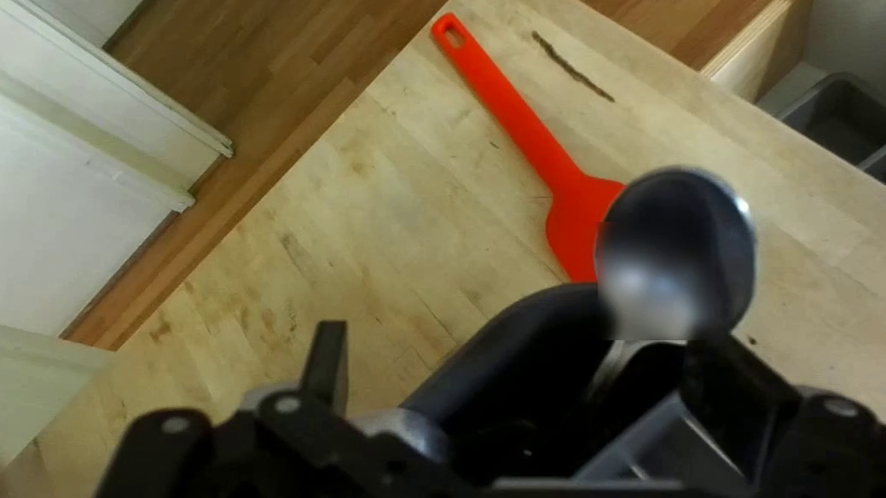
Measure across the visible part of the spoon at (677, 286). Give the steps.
Actual span ≈ 4.1 cm
Endpoints: (599, 280), (752, 293)
Span in the image = √((752 − 599)² + (293 − 280)²) = 154 px
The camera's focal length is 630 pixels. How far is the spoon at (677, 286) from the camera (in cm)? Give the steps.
Depth = focal length × actual span / span in the image = 630 × 4.1 / 154 = 16.8 cm
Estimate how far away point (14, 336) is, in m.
0.854
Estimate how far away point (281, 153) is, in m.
1.798
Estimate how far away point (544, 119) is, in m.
0.394
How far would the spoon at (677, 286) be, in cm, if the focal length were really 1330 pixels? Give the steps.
Depth = focal length × actual span / span in the image = 1330 × 4.1 / 154 = 35.4 cm
